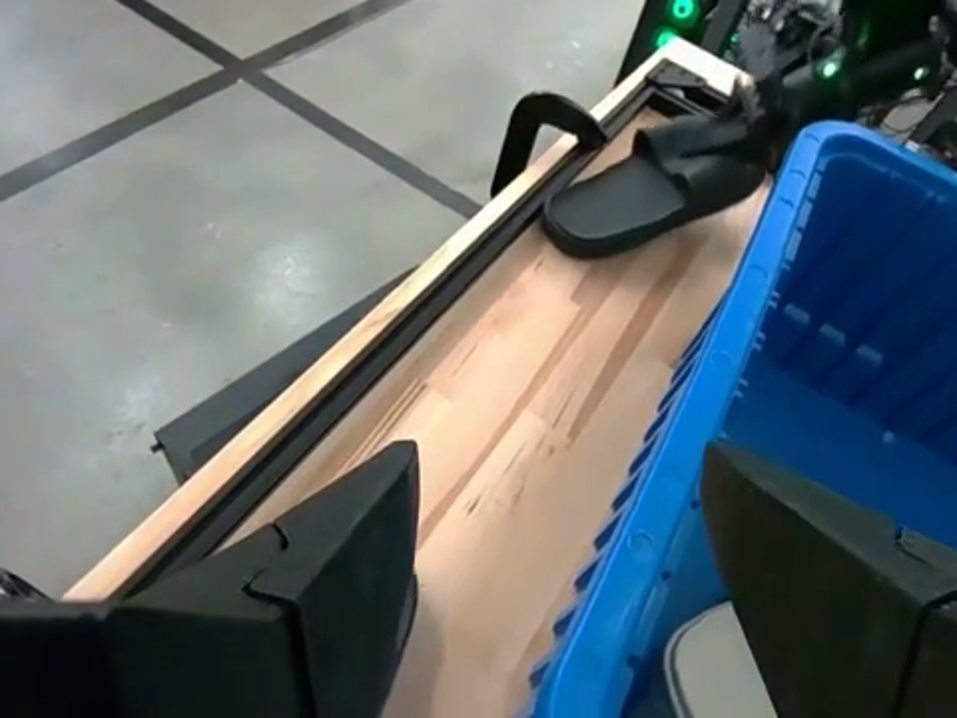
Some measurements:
If the bin at <916, 358> were picked up and set down at the black slide, it would have traveled across the image to the left.
The bin at <916, 358> is the target; the vertical direction the black slide needs to travel in the image is down.
